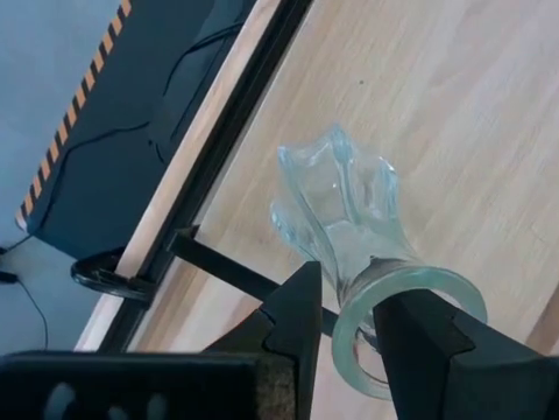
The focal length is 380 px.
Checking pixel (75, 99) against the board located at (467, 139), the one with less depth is the board located at (467, 139).
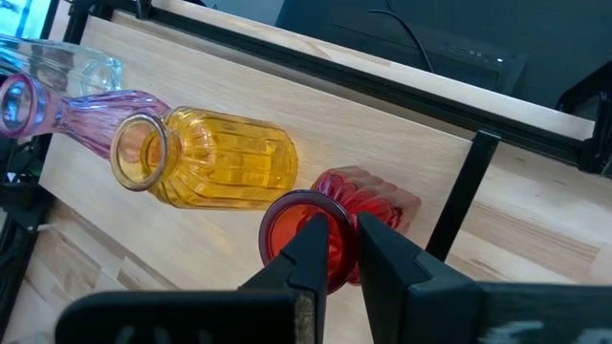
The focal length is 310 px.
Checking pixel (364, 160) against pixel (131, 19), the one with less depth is pixel (364, 160).
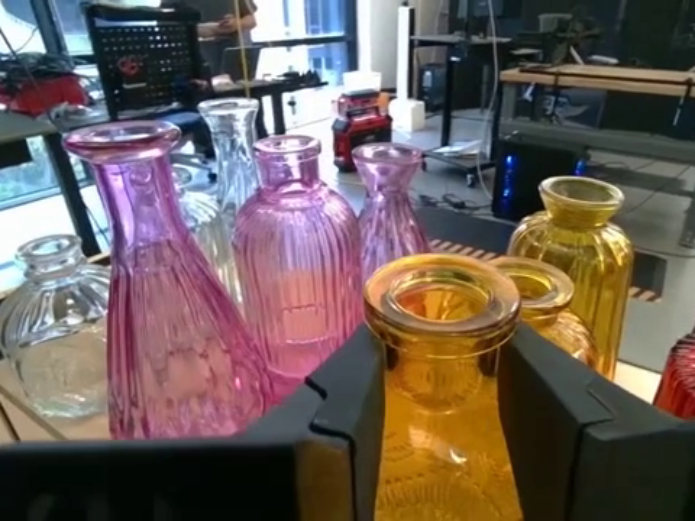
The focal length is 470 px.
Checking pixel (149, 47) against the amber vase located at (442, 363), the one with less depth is the amber vase located at (442, 363).
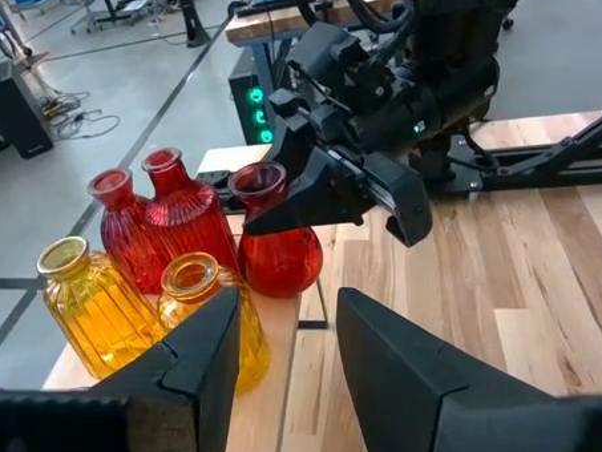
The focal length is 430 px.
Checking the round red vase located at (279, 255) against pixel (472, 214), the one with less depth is the round red vase located at (279, 255).
